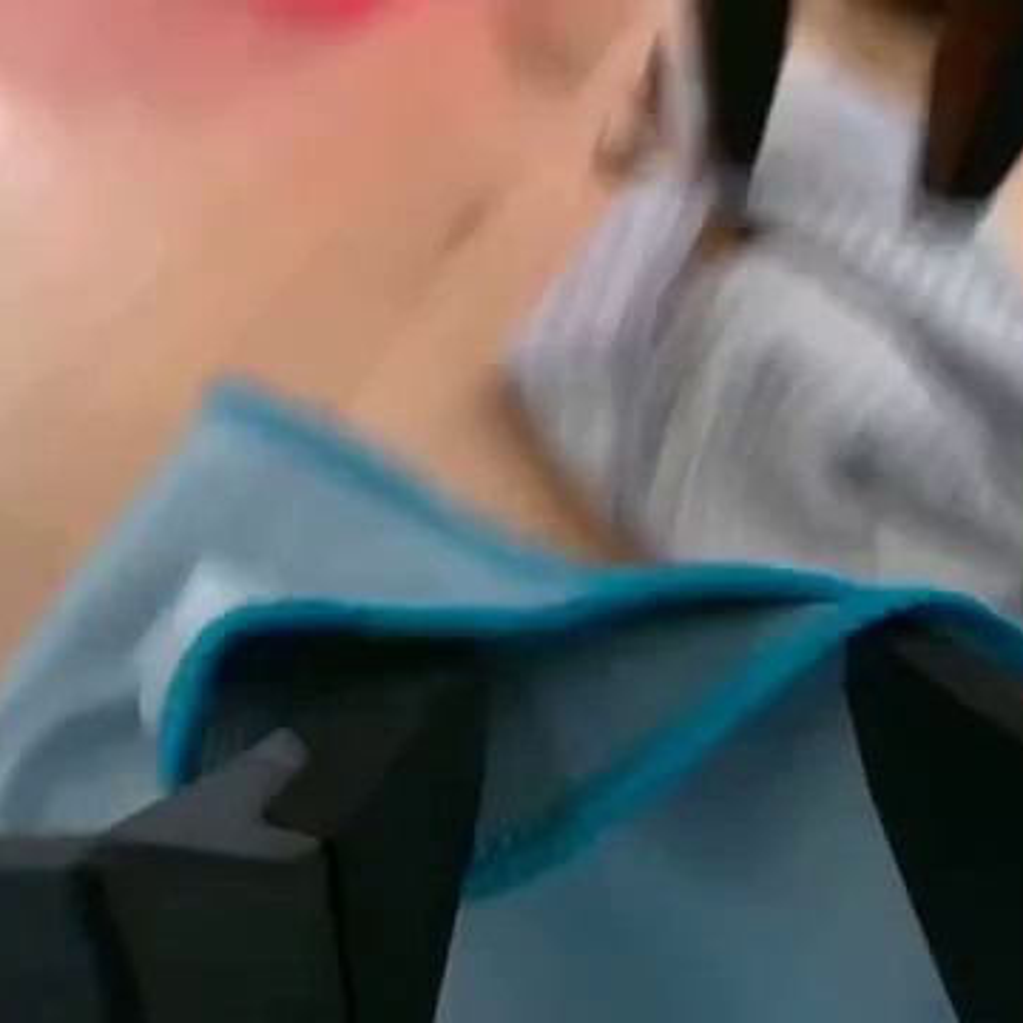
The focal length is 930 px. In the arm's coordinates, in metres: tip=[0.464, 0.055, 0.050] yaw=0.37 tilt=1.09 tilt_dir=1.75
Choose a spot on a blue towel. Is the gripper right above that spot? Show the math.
Blue towel: at (683, 882)
Spot straight below the gripper: (615, 712)
Offset right in the image ≈ 0.030 m
Offset up in the image ≈ -0.005 m
Image right, in the arm's axes = (cos(yaw), sin(yaw)) = (cos(0.37), sin(0.37)) = (0.932, 0.362)
Image up, in the arm's axes = (-sin(yaw), cos(yaw)) = (-0.362, 0.932)
Move = offset right · image right + offset up · image up = 0.030 · (0.932, 0.362) + (-0.005) · (-0.362, 0.932) = (0.030, 0.006) m
Target = tip + move = (0.464, 0.055) + (0.030, 0.006) = (0.494, 0.061) m
Length of the move = √(0.030² + 0.006²) = 0.031 m
Lined up (within 0.02 m)? 0.031 ≥ 0.02, so no
